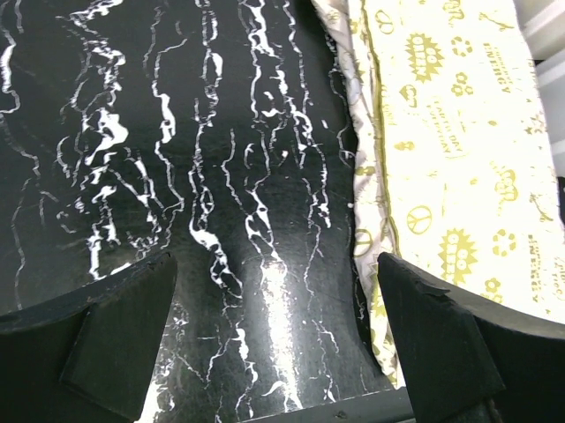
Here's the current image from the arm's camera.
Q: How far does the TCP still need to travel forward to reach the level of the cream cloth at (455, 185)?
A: 0.174 m
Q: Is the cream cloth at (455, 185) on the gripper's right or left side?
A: Right
